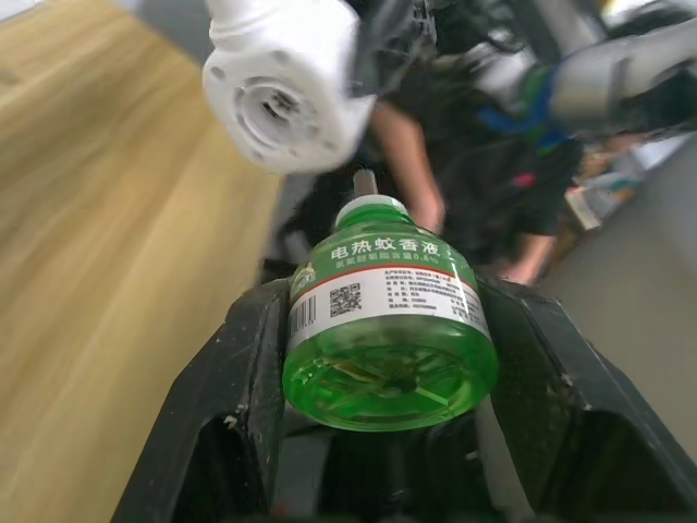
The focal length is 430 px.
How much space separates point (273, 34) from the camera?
135 mm

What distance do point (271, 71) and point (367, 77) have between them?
3.5 cm

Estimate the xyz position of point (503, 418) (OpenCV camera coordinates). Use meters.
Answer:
(0.029, 0.029, 0.079)

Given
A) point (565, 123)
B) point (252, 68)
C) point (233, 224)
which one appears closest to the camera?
point (252, 68)

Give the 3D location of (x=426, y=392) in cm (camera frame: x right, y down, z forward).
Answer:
(1.5, 2.5, 8.1)

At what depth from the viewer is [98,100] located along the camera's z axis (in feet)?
1.394

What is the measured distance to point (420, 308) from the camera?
0.068 meters

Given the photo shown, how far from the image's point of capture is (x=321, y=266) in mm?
81

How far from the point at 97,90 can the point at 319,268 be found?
18.05 inches

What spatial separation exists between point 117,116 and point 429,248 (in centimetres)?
44.7

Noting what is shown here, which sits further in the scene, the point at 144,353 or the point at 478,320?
the point at 144,353

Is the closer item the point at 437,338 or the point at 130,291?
the point at 437,338

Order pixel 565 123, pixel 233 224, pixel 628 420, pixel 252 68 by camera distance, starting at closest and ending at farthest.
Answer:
pixel 628 420
pixel 252 68
pixel 565 123
pixel 233 224

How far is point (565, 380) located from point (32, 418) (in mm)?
305

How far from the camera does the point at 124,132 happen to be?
0.425 m

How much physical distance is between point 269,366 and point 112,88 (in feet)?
1.577

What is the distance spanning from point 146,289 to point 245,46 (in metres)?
0.266

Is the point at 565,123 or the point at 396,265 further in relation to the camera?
the point at 565,123

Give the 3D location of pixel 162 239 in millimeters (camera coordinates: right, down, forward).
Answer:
(-164, -18, 387)

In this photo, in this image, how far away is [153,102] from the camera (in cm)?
47.6

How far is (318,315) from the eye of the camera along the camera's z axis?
0.239 ft

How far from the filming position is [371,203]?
0.346 feet

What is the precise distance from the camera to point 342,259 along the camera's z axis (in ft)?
0.257
